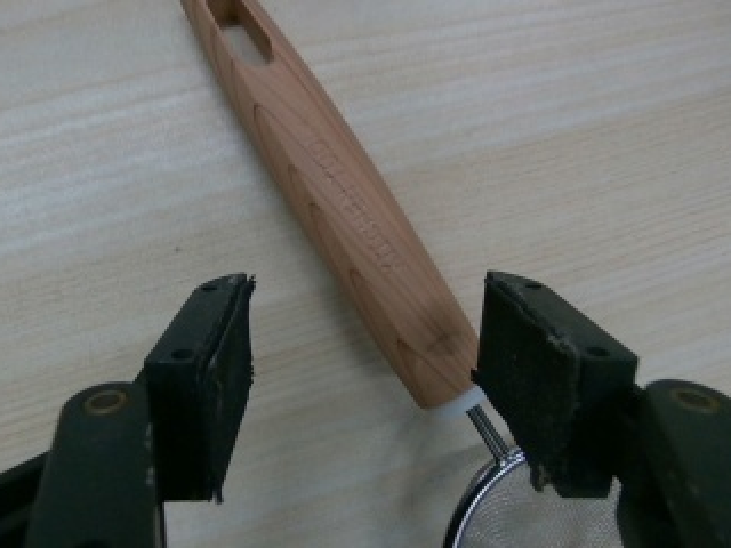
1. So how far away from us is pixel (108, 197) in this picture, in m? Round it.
0.13 meters.
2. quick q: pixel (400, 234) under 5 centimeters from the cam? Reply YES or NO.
NO.
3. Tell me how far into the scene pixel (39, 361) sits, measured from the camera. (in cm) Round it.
12 centimeters.
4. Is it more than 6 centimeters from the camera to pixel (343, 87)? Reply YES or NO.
YES.
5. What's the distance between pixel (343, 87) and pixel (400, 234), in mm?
49 millimeters.
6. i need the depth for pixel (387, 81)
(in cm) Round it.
14 centimeters.
